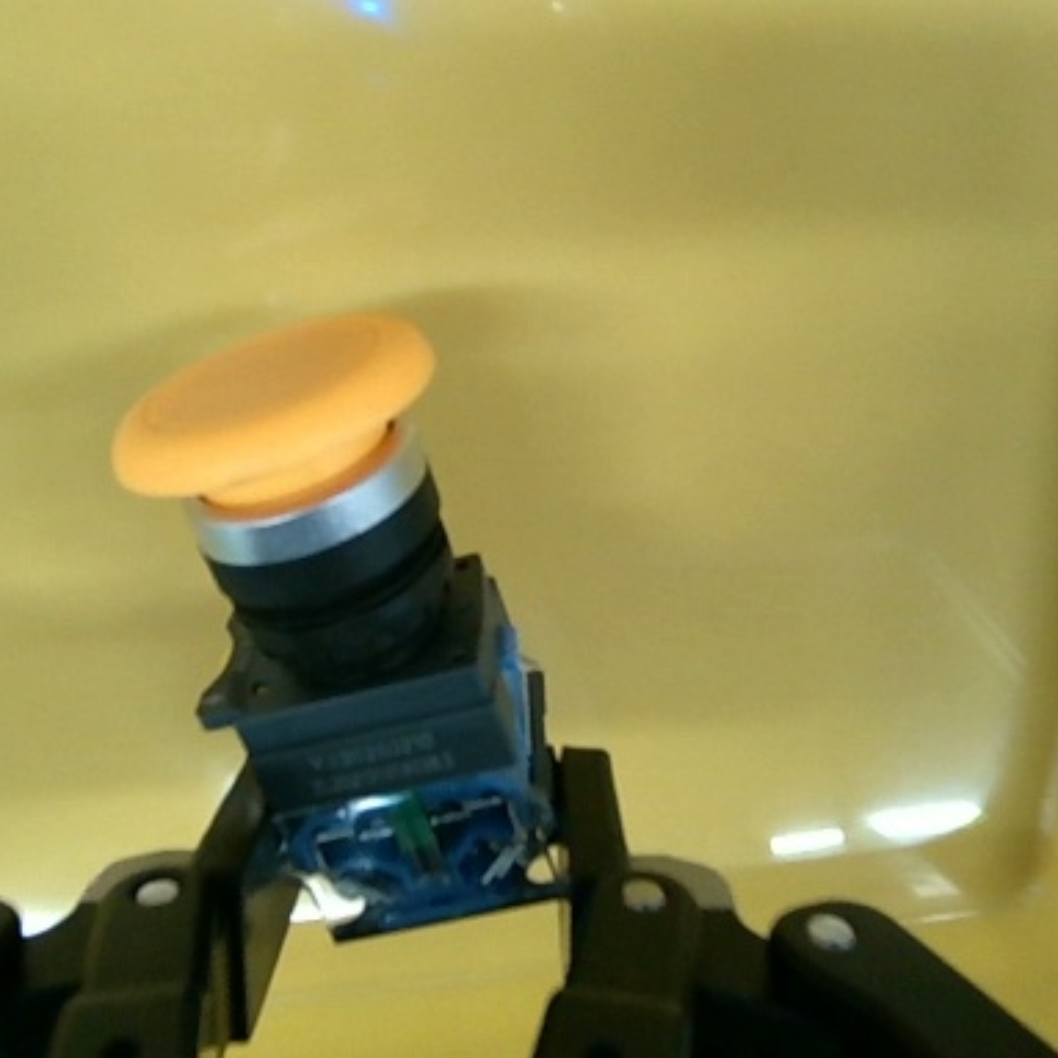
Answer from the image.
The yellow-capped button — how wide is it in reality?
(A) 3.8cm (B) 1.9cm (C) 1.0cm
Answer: A
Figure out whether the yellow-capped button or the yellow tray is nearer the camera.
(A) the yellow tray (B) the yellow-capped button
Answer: B
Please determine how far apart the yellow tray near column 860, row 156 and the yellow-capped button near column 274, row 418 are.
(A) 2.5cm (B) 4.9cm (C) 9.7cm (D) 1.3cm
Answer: C
